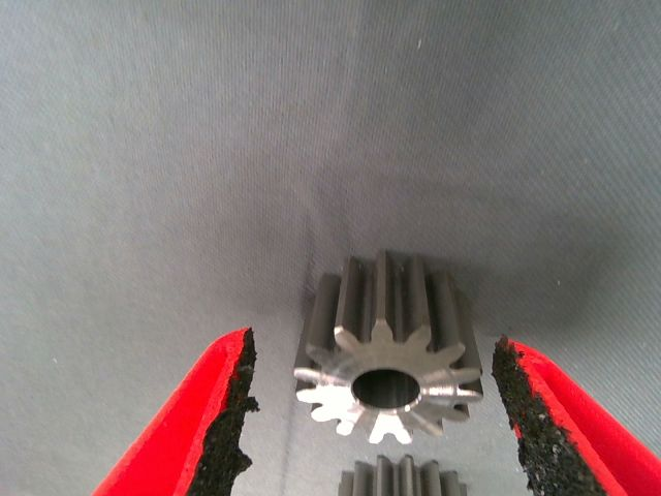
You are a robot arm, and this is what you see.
1. What's the camera depth reading for the larger gear at pixel (x=401, y=476) in cm?
15.0
2. From this vantage point, how far off is pixel (x=285, y=367) in cm?
12.9
3. how far away is pixel (x=96, y=272) from pixel (x=495, y=109)
I need it in cm.
11.1
4. Work out how far pixel (x=495, y=109) is from the camera's viewpoint. I need it in cm.
8.1
